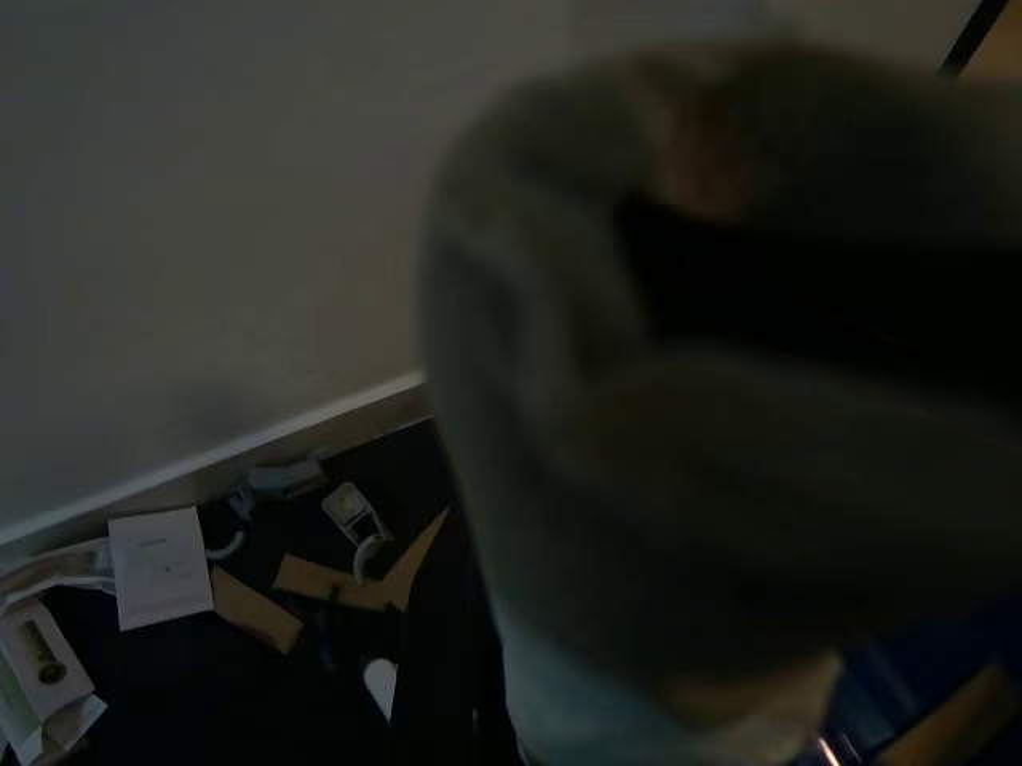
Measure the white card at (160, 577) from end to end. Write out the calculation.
Physical size ~ 11.6 cm
Edge pixels: (150, 513), (167, 619)
Size in the image = sqrt((167 - 150)**2 + (619 - 513)**2) = 107 px
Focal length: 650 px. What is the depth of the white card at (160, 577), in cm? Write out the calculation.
Distance from the camera = focal length * physical size / size in the image = 650 * 11.6 / 107 = 70.5 cm
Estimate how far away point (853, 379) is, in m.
0.08
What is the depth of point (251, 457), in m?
0.71
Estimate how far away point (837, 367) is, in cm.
8.4
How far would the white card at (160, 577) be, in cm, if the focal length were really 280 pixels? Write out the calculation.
Distance from the camera = focal length * physical size / size in the image = 280 * 11.6 / 107 = 30.4 cm
